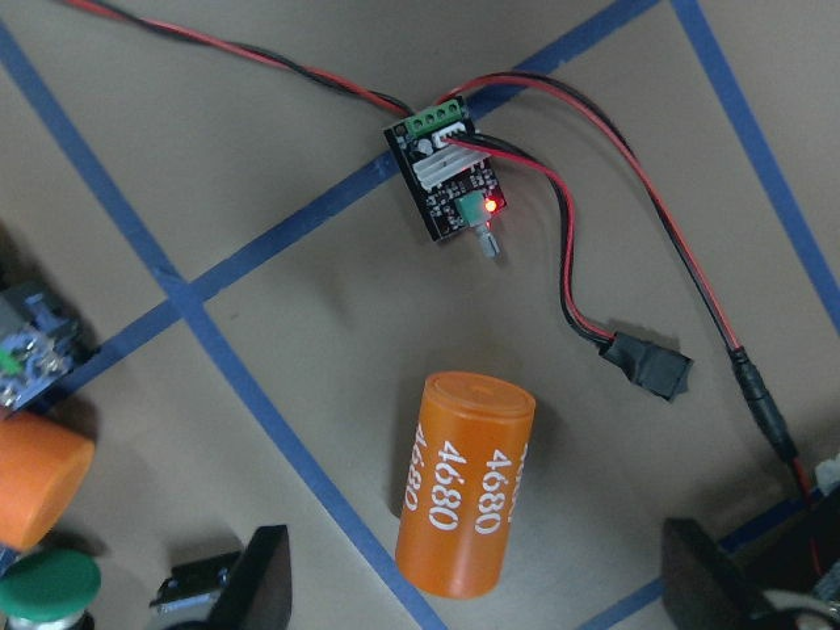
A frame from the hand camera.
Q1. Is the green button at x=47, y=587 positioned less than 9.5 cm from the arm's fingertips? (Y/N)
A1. N

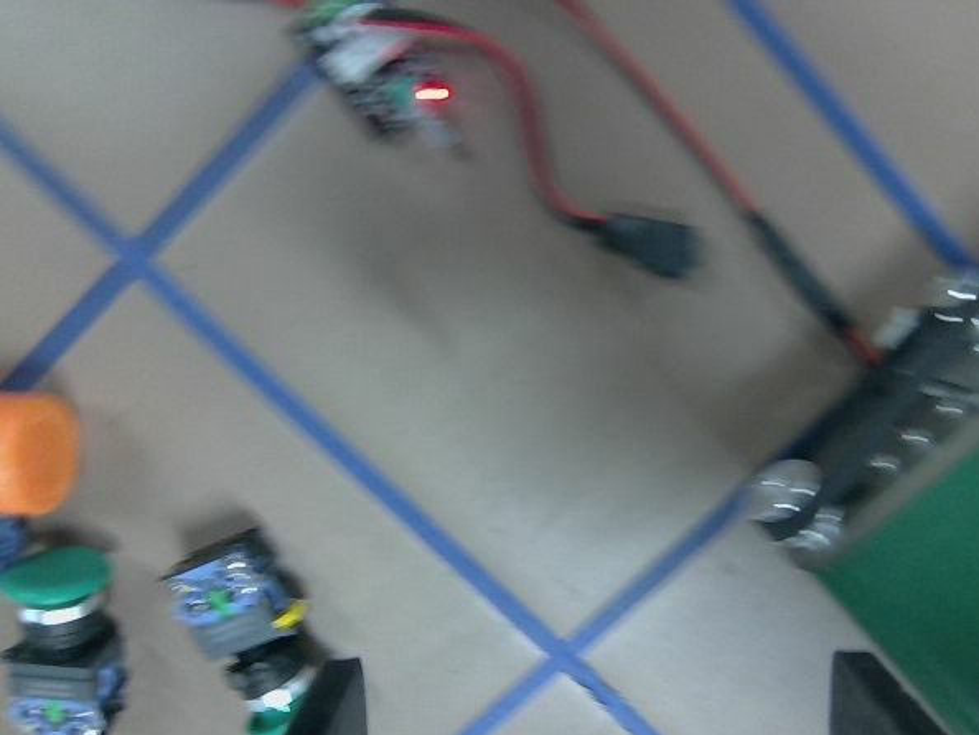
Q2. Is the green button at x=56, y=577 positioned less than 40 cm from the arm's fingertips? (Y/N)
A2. Y

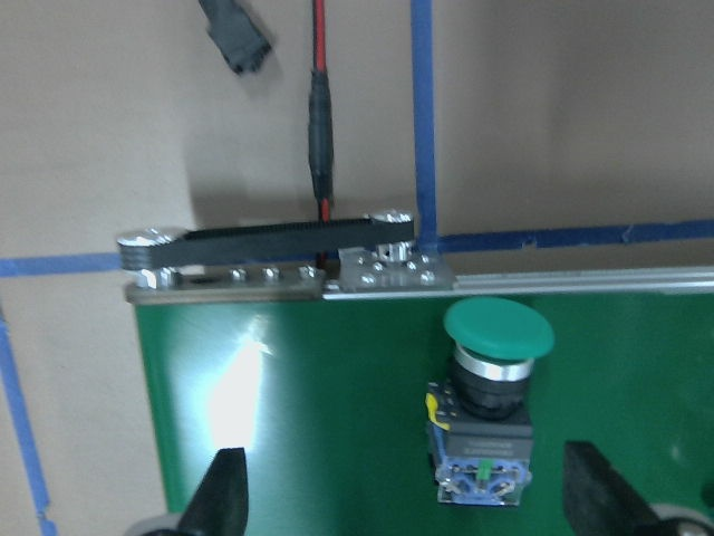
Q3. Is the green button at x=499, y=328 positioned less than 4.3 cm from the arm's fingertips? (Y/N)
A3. N

